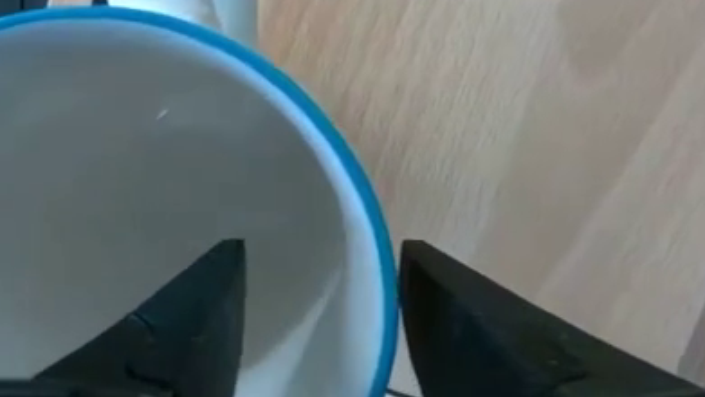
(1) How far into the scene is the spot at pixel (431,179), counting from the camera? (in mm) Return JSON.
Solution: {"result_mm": 183}
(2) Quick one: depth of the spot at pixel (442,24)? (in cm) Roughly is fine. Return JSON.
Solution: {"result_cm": 17}
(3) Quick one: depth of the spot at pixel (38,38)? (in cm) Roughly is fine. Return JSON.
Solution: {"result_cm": 8}
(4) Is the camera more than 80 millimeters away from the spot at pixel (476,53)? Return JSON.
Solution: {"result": true}
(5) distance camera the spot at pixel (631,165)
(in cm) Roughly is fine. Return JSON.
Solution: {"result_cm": 18}
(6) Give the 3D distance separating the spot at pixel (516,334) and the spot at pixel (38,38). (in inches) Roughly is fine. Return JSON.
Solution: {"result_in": 3}
